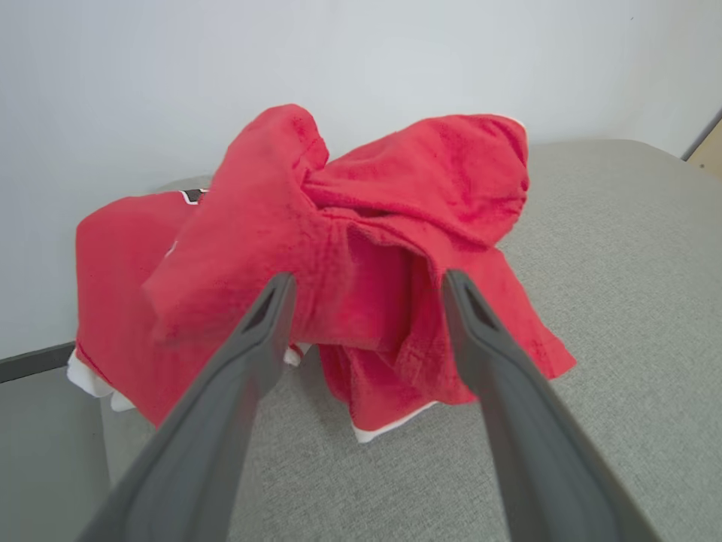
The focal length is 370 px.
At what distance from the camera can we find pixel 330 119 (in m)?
0.454

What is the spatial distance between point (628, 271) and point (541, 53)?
13.63 inches

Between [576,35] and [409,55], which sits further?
[576,35]

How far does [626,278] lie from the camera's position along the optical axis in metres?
0.383

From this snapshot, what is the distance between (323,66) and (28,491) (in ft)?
1.965

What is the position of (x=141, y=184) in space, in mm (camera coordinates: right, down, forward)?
(-246, -96, 405)

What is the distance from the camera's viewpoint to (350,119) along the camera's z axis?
46.8 cm

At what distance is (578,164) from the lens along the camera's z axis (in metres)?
0.508

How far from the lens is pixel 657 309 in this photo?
36.2 cm

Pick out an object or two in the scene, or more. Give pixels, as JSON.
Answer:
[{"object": "clothing", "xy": [348, 249]}]

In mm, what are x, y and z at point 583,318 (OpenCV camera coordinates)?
(192, 41, 328)

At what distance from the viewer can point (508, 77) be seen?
0.539 m

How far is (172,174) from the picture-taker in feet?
1.354

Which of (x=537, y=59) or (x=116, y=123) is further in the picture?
(x=537, y=59)

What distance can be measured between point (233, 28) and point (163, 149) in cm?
14.3

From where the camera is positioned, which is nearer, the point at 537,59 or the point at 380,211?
the point at 380,211

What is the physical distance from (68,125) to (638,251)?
0.595 meters

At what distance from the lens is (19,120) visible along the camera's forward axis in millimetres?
304
